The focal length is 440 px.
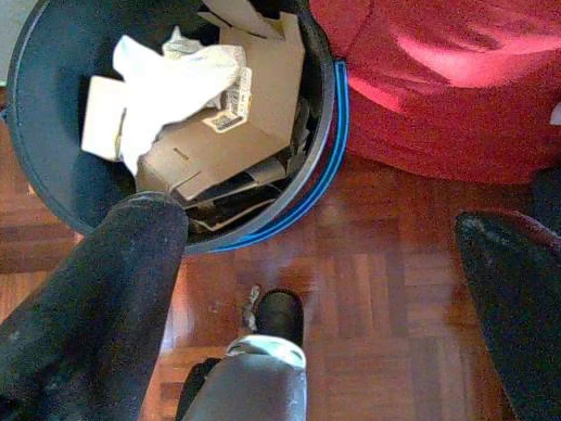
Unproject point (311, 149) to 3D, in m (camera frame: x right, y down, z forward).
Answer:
(0.027, -0.051, 0.364)

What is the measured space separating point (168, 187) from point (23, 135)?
137 millimetres

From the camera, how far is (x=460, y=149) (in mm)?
463

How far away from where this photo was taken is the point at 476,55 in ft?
0.936

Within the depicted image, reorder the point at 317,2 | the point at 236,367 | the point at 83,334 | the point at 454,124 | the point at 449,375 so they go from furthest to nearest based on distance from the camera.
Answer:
the point at 449,375
the point at 454,124
the point at 317,2
the point at 236,367
the point at 83,334

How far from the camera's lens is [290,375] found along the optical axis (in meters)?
0.262

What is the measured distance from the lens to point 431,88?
352mm

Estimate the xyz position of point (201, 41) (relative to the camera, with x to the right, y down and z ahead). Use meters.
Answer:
(-0.100, -0.214, 0.552)

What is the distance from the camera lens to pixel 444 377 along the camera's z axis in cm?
61.8

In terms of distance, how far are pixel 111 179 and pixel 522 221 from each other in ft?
1.609

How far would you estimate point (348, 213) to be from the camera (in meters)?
0.636

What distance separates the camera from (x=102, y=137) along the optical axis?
48.2cm

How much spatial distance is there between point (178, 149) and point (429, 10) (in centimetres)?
33.6

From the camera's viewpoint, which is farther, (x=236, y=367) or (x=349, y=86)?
(x=349, y=86)

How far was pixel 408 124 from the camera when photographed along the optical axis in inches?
16.91

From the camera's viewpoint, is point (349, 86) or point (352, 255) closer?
point (349, 86)

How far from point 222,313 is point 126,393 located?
0.597m

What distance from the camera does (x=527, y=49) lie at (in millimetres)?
246

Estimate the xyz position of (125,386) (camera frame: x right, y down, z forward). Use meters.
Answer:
(-0.025, 0.028, 0.072)

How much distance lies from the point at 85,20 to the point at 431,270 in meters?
0.532

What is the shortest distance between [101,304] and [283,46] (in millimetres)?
430

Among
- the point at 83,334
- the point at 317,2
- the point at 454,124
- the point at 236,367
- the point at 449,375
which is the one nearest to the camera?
the point at 83,334

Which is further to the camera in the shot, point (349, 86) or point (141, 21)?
point (141, 21)
